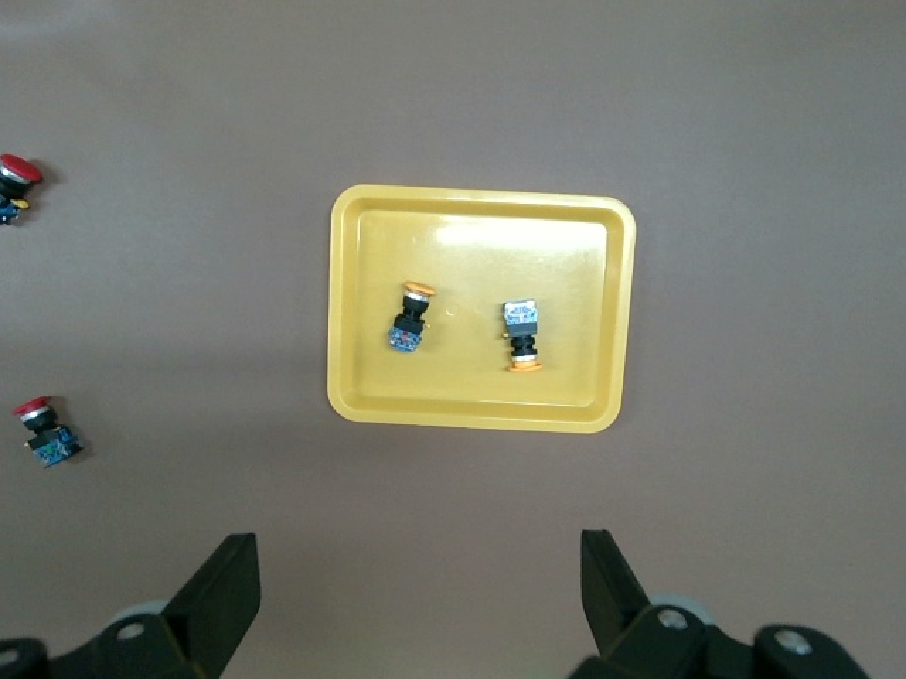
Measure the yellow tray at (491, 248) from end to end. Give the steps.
Actual size ≈ 33.1 cm
Edge pixels: (330, 301), (627, 317)
Size in pixels = √((627 − 330)² + (317 − 301)²) = 297 px
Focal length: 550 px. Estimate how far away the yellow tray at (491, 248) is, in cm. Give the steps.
Distance = focal length × actual size / size in pixels = 550 × 33.1 / 297 = 61.3 cm
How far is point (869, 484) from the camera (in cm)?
64.8
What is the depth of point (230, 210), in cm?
62.6
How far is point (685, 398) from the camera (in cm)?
64.0
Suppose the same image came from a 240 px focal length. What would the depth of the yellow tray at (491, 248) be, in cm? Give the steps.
Distance = focal length × actual size / size in pixels = 240 × 33.1 / 297 = 26.7 cm
